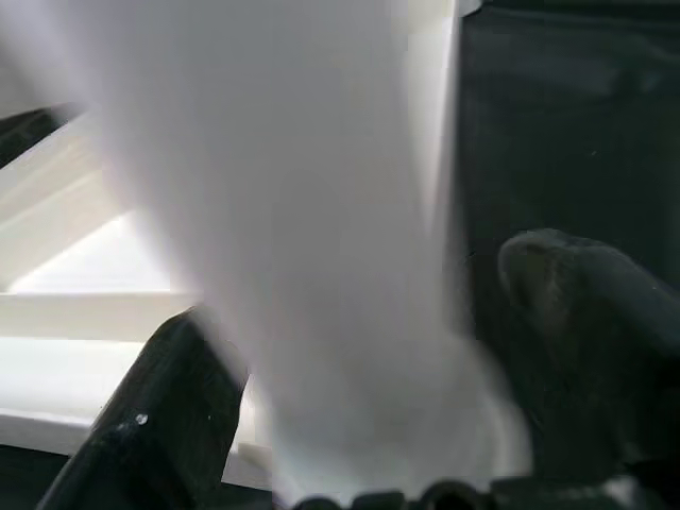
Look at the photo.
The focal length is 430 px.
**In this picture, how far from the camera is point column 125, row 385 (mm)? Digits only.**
67

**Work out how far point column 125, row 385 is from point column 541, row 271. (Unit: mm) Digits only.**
72

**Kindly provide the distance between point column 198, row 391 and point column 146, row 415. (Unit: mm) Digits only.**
12

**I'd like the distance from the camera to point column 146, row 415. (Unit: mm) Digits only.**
63

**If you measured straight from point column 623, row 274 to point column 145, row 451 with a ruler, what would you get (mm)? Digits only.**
84

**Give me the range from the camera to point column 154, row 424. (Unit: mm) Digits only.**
64

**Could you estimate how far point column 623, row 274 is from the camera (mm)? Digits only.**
77

